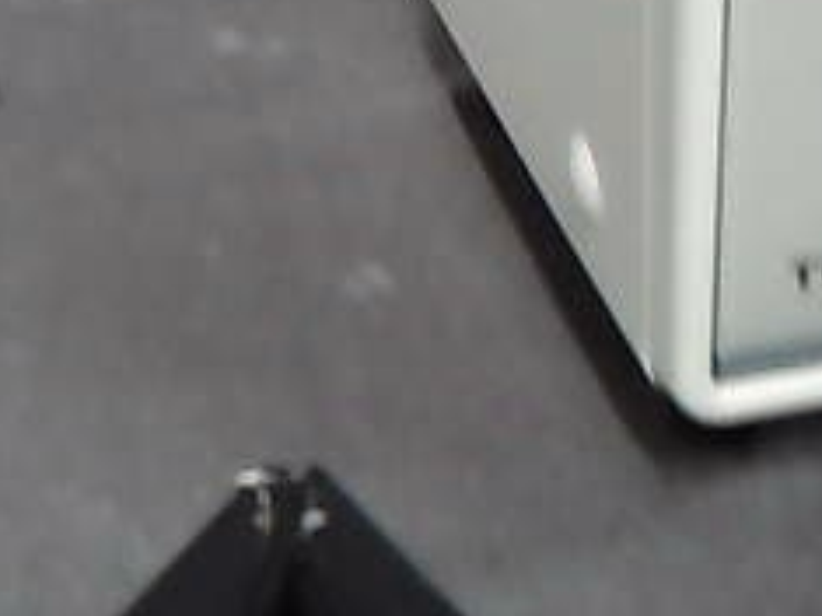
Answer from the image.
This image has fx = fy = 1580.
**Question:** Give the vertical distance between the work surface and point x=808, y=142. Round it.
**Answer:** Roughly 8 centimetres

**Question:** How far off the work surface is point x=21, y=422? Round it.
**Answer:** Roughly 0 centimetres

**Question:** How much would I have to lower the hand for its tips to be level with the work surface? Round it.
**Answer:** Roughly 13 centimetres

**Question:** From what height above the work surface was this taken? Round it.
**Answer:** Roughly 22 centimetres

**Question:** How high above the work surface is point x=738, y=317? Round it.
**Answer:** Roughly 5 centimetres

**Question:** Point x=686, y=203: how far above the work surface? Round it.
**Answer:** Roughly 7 centimetres

